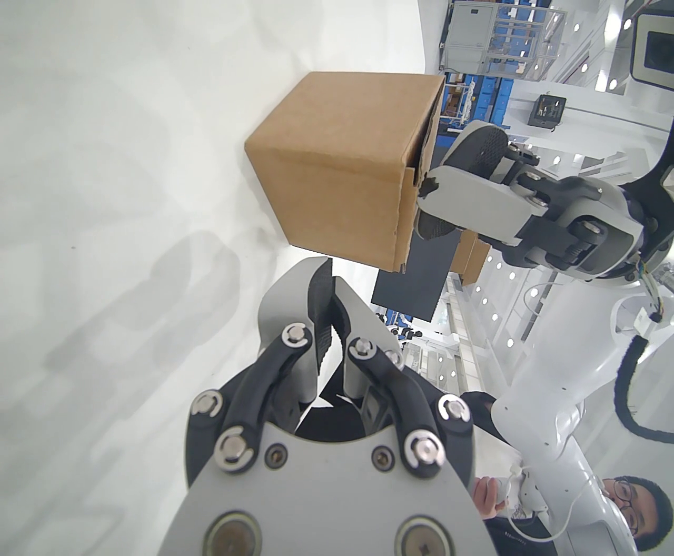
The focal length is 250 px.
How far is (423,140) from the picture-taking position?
0.117 m

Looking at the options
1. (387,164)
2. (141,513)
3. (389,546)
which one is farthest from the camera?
(141,513)

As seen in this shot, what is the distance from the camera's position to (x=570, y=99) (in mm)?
5103

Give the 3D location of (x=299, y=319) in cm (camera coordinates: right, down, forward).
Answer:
(-1.0, 1.3, 8.8)

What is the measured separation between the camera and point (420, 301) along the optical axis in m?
1.166

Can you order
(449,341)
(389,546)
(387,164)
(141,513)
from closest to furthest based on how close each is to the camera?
1. (389,546)
2. (387,164)
3. (141,513)
4. (449,341)

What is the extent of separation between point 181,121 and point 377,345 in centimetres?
11.1

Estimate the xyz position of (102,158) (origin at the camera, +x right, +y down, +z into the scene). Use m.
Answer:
(-0.070, -0.038, 0.073)

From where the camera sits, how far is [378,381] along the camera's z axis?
75 mm

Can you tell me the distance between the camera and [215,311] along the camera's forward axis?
138mm

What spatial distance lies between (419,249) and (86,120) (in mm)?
1142

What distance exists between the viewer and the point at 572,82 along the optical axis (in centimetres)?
496.4

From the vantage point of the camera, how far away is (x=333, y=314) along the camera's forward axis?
10.9cm

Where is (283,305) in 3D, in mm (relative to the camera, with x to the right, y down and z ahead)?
(-16, 8, 88)

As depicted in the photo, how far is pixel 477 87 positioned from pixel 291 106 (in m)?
8.069

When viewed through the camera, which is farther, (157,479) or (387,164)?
(157,479)

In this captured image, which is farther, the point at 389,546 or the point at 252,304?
the point at 252,304

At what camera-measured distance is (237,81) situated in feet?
0.363

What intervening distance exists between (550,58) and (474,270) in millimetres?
6508

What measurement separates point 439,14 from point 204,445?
19.239ft

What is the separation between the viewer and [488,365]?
5.865 metres

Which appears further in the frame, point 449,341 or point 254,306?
point 449,341

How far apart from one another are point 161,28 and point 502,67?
7399 millimetres
